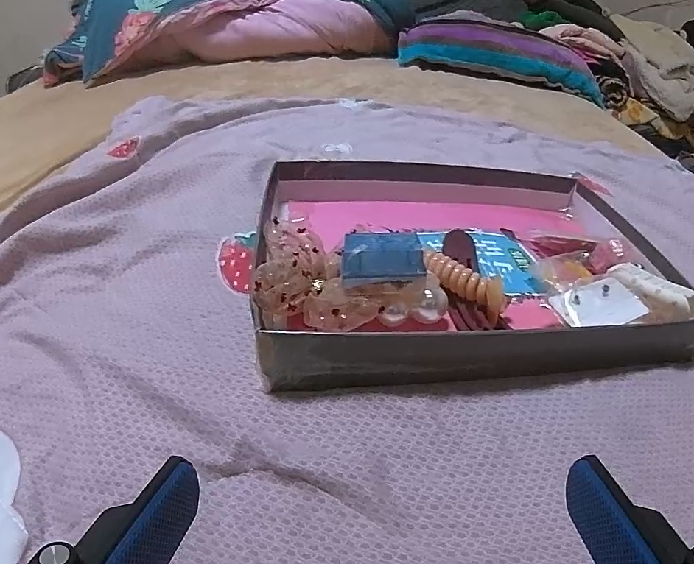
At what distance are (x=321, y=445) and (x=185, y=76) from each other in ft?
3.588

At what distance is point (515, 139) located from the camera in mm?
614

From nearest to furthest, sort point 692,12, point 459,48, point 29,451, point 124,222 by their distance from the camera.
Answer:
1. point 29,451
2. point 124,222
3. point 459,48
4. point 692,12

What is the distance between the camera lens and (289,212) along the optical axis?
0.387 m

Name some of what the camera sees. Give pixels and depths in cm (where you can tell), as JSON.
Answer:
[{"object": "clear earring packet", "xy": [601, 305]}, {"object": "orange spiral hair tie", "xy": [465, 282]}, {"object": "sequinned bow", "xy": [292, 275], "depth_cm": 25.0}, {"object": "shallow dark box", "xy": [483, 351], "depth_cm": 22.1}, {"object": "folded quilt", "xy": [247, 16], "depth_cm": 111.4}, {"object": "purple bedspread", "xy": [350, 533], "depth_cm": 16.4}]

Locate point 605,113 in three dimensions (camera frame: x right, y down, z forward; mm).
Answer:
(665, -468, 1001)

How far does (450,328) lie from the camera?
0.268 meters

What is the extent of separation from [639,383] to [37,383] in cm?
36.3

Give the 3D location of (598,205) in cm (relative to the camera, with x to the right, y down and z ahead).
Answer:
(24.0, -8.0, 38.8)

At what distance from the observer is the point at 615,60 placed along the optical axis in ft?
4.540

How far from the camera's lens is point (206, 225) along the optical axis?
0.346m

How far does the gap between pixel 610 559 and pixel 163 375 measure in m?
0.219

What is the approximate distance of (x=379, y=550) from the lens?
0.158 meters

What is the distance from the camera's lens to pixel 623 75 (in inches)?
55.34

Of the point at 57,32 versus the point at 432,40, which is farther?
the point at 57,32

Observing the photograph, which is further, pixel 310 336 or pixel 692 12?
pixel 692 12

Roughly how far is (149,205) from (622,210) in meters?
0.485

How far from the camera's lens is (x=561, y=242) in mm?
336
